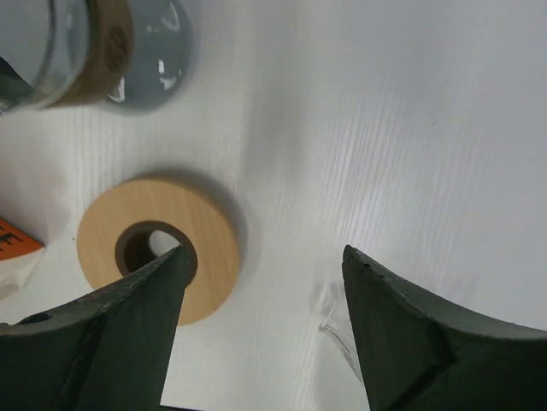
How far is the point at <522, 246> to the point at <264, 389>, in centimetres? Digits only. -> 25.5
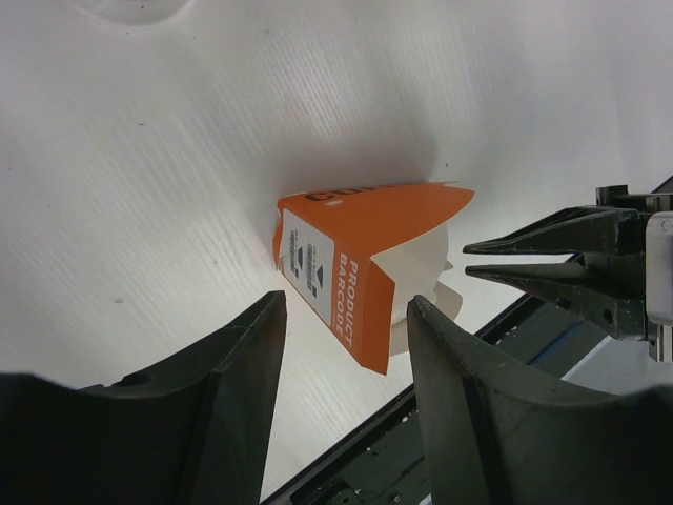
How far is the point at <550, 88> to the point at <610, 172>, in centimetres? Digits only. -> 13.4
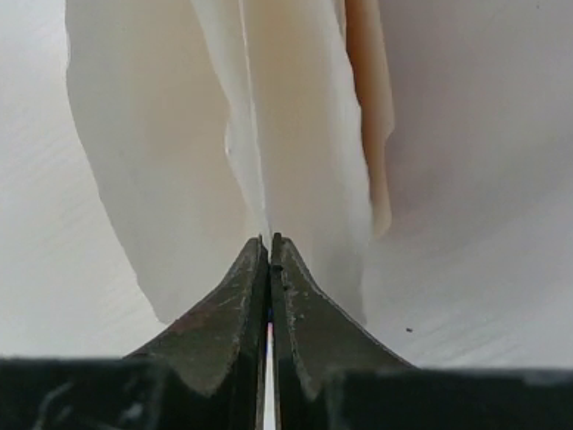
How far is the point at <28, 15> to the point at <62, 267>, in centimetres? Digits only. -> 11.2
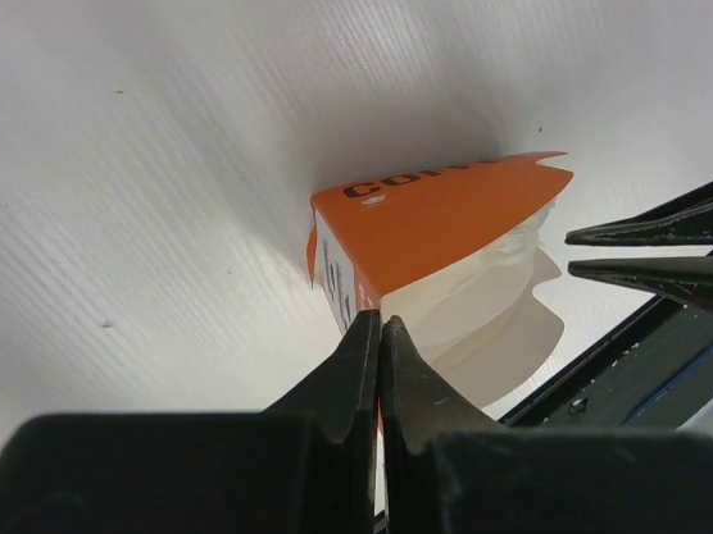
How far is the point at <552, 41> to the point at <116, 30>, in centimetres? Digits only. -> 22.0
